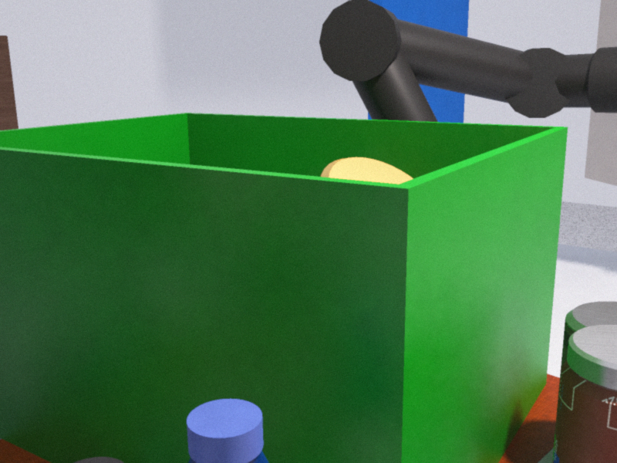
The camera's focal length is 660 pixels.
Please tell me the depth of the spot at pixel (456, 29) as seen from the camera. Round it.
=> Depth: 216 cm.
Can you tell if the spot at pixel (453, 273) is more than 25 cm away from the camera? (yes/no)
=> Yes.
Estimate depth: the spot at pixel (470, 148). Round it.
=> 55 cm, roughly.
